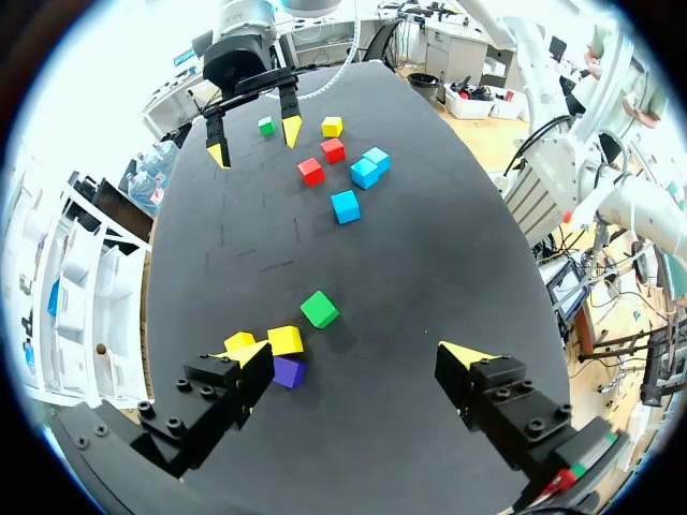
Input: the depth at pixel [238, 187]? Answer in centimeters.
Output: It's about 36.9 centimeters away.
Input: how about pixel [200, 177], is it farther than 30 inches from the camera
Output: No.
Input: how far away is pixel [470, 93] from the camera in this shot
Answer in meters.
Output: 1.308 meters, roughly.
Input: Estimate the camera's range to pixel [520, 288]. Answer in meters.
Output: Somewhere near 0.253 meters.
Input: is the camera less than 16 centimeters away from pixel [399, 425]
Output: No.
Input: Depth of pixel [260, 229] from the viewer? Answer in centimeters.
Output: Pixel [260, 229] sits about 32.8 centimeters away.
